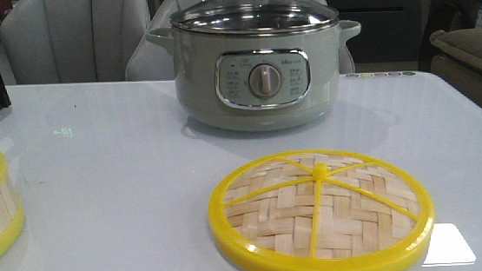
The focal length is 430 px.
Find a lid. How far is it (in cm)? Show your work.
Position in the image: (342, 217)
Edges: (208, 209), (432, 226)
Size in pixels = √((432 - 208)² + (226 - 209)²) = 225 px
Physical size ≈ 20.7 cm
Distance = focal length · physical size / size in pixels = 430 · 20.7 / 225 = 39.6 cm
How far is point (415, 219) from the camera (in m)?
0.387
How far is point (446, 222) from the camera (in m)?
0.422
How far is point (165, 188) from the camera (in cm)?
48.7
